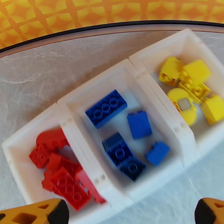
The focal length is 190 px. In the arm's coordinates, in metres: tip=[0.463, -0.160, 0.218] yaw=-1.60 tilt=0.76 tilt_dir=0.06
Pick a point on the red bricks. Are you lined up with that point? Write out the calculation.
Red bricks: at (67, 181)
Going straight down, the gripper lands at: (128, 178)
Gap right in the picture ~ -0.092 m
Gap up in the picture ~ -0.005 m
Picture right, in the arm's axes = (cos(yaw), sin(yaw)) = (cos(-1.60), sin(-1.60)) = (-0.029, -1.000)
Picture up, in the arm's axes = (-sin(yaw), cos(yaw)) = (1.000, -0.029)
Move = gap right * picture right + gap up * picture up = -0.092 * (-0.029, -1.000) + (-0.005) * (1.000, -0.029) = (-0.002, 0.092) m
Target = tip + move = (0.463, -0.160) + (-0.002, 0.092) = (0.461, -0.068) m
Distance to move = sqrt((-0.002)**2 + 0.092**2) = 0.092 m
Lined up (within 0.02 m)? 0.092 >= 0.02, so no
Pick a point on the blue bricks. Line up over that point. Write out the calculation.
Blue bricks: at (107, 109)
Going straight down, the gripper lands at: (128, 178)
Gap right in the picture ~ -0.033 m
Gap up in the picture ~ 0.113 m
Picture right, in the arm's axes = (cos(yaw), sin(yaw)) = (cos(-1.60), sin(-1.60)) = (-0.029, -1.000)
Picture up, in the arm's axes = (-sin(yaw), cos(yaw)) = (1.000, -0.029)
Move = gap right * picture right + gap up * picture up = -0.033 * (-0.029, -1.000) + 0.113 * (1.000, -0.029) = (0.114, 0.030) m
Target = tip + move = (0.463, -0.160) + (0.114, 0.030) = (0.577, -0.130) m
Distance to move = sqrt(0.114**2 + 0.030**2) = 0.118 m
Lined up already (within 0.02 m)? 0.118 >= 0.02, so no
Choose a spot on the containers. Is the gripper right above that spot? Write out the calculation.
Containers: at (149, 185)
Going straight down, the gripper lands at: (128, 178)
Gap right in the picture ~ 0.030 m
Gap up in the picture ~ -0.008 m
Picture right, in the arm's axes = (cos(yaw), sin(yaw)) = (cos(-1.60), sin(-1.60)) = (-0.029, -1.000)
Picture up, in the arm's axes = (-sin(yaw), cos(yaw)) = (1.000, -0.029)
Move = gap right * picture right + gap up * picture up = 0.030 * (-0.029, -1.000) + (-0.008) * (1.000, -0.029) = (-0.009, -0.030) m
Target = tip + move = (0.463, -0.160) + (-0.009, -0.030) = (0.454, -0.190) m
Distance to move = sqrt((-0.009)**2 + (-0.030)**2) = 0.031 m
Lined up (within 0.02 m)? 0.031 >= 0.02, so no
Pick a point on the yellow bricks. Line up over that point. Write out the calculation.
Yellow bricks: at (194, 84)
Going straight down, the gripper lands at: (128, 178)
Gap right in the picture ~ 0.112 m
Gap up in the picture ~ 0.145 m
Picture right, in the arm's axes = (cos(yaw), sin(yaw)) = (cos(-1.60), sin(-1.60)) = (-0.029, -1.000)
Picture up, in the arm's axes = (-sin(yaw), cos(yaw)) = (1.000, -0.029)
Move = gap right * picture right + gap up * picture up = 0.112 * (-0.029, -1.000) + 0.145 * (1.000, -0.029) = (0.142, -0.116) m
Target = tip + move = (0.463, -0.160) + (0.142, -0.116) = (0.605, -0.276) m
Distance to move = sqrt(0.142**2 + (-0.116)**2) = 0.183 m
Lined up already (within 0.02 m)? 0.183 >= 0.02, so no
